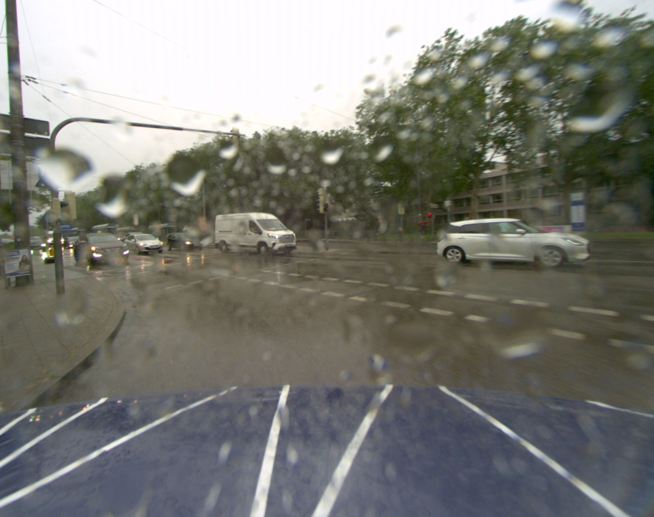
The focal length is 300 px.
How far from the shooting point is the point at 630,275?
17.6 feet

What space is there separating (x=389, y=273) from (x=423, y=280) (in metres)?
1.89

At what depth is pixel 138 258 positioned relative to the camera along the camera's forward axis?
716 inches

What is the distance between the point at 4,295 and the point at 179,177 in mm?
58815

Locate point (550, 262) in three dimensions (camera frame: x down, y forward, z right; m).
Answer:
(0.04, 9.51, 6.18)

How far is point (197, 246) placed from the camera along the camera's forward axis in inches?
872

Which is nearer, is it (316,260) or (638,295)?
(638,295)

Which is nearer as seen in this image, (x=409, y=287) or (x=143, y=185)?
(x=409, y=287)

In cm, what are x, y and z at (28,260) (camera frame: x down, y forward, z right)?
(9, 911, -1013)

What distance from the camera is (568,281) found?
8312 mm

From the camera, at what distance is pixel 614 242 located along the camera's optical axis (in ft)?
17.6

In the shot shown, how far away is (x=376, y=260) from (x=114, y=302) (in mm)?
9889

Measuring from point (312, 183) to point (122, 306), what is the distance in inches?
1783

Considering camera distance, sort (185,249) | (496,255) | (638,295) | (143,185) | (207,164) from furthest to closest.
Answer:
(143,185) > (207,164) > (185,249) > (496,255) > (638,295)

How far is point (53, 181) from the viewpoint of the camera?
7572 millimetres

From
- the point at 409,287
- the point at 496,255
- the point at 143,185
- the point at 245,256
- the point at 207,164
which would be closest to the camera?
the point at 409,287

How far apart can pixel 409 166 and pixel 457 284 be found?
1262 inches

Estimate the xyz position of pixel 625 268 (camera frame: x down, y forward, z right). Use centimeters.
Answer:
(11, 545, 459)

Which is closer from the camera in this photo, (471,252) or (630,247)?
(630,247)

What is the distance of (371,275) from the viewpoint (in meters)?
10.2

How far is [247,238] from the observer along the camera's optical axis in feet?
54.9

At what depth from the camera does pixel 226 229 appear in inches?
709

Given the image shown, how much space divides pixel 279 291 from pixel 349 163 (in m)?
69.9
